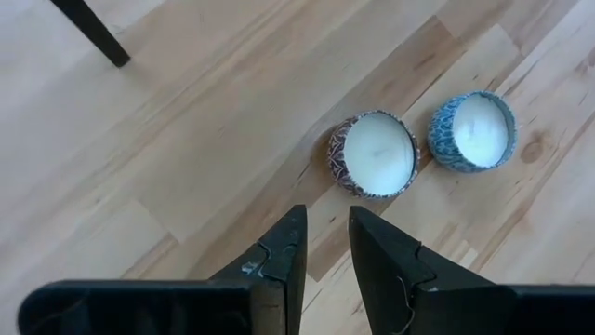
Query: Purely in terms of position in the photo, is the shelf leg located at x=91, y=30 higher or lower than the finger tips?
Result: Higher
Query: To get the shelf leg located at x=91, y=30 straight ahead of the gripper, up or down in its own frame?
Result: up
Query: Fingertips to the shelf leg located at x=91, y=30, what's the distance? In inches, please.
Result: 6.2
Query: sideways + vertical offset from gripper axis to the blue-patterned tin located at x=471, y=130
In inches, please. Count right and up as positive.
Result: [4.7, 0.2]
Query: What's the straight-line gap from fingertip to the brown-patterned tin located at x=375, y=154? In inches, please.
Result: 4.2
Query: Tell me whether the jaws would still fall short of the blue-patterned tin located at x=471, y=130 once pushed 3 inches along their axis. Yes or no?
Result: Yes
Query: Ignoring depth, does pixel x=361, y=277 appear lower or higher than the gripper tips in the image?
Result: Lower
